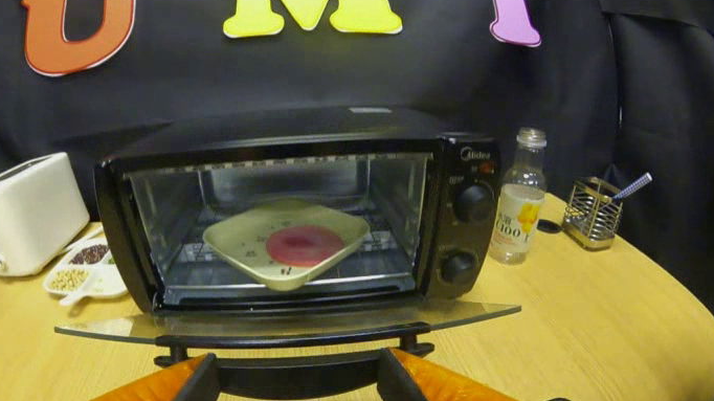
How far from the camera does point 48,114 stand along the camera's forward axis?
1.364 ft

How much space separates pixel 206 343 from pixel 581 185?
1.749 ft

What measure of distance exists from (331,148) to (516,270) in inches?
12.03

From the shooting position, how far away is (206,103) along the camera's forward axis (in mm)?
517

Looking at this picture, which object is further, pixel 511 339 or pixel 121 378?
pixel 511 339

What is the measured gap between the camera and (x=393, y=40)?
569 millimetres

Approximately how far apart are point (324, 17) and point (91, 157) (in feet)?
1.73

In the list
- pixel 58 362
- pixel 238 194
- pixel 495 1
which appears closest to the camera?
pixel 58 362

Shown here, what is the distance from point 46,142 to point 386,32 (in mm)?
706

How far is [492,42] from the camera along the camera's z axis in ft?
1.98

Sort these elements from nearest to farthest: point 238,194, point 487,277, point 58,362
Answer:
point 58,362, point 487,277, point 238,194

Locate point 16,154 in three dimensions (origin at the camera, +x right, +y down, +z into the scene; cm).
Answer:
(-68.6, -12.6, 40.9)

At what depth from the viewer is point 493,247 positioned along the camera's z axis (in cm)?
41.0

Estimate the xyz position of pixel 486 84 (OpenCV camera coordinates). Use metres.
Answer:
(0.281, -0.276, 0.634)

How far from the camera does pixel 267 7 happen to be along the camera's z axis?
0.49m

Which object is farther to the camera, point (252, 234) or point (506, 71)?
point (506, 71)

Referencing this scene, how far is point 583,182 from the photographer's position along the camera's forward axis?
438 millimetres

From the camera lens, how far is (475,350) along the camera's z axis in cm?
26.5

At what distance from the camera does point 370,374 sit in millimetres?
134

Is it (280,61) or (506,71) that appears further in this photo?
(506,71)

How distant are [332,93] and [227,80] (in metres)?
0.19

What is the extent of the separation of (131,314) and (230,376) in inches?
9.76

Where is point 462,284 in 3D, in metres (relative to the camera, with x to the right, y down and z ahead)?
(0.102, 0.087, 0.298)
